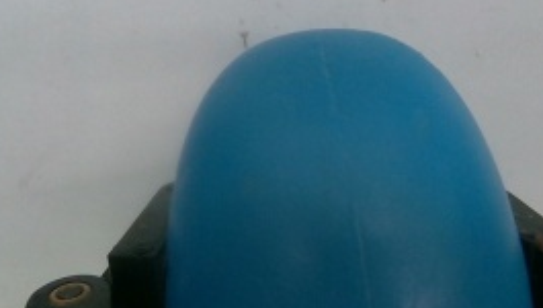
(1) What's farther from the viewpoint: the white mat at (5, 85) or the blue bottle at (343, 228)?
Solution: the white mat
(2) What's farther from the viewpoint: the point at (66, 62) or the point at (148, 233)?
Solution: the point at (66, 62)
(3) What's farther from the viewpoint: the point at (201, 95) or the point at (136, 247)?
Solution: the point at (201, 95)
(4) What's farther from the viewpoint: the point at (521, 159) or the point at (341, 231)?
Solution: the point at (521, 159)
